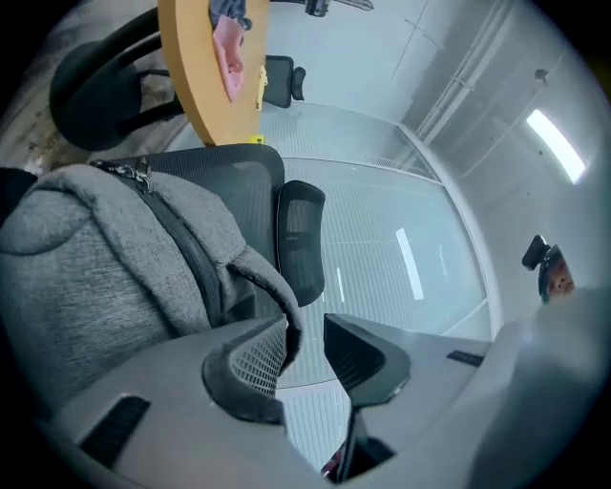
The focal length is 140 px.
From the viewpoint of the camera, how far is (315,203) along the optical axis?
402mm

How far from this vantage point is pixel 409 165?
1.159 m

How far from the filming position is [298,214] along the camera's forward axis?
38.2cm

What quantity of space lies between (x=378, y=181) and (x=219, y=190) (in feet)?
3.186

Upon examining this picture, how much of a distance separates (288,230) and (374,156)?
1.128 meters

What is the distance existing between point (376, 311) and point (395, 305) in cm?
12.0

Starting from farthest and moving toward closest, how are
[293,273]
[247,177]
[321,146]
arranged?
[321,146]
[293,273]
[247,177]

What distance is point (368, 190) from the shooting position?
0.824m

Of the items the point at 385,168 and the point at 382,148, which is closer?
the point at 385,168

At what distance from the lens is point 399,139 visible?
4.658 ft

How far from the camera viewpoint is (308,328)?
1.577 ft

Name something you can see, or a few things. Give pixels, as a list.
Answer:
- bag [106, 258]

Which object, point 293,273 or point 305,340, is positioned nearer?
point 293,273

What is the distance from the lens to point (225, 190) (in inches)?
10.37

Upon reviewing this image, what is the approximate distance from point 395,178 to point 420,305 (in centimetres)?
91.5

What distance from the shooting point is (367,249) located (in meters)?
0.662

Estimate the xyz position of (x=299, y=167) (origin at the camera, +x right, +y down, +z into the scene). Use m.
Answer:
(-0.038, -0.424, 0.757)

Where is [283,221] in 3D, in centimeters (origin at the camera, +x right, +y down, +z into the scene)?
(-5.9, -5.6, 36.4)
